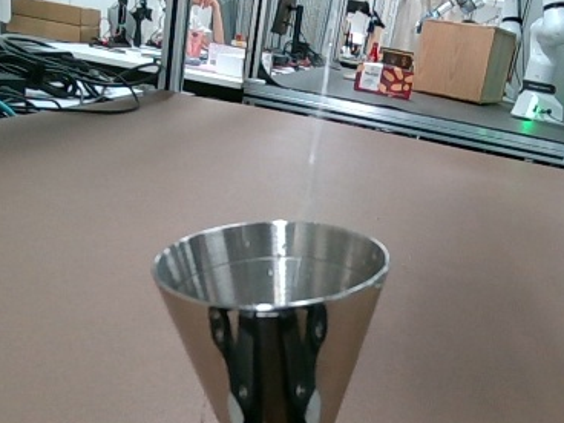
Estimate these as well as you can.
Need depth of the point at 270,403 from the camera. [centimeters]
10.3 centimeters

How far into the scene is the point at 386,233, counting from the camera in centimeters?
54.8 centimeters

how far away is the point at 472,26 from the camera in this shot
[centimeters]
260.0 centimeters

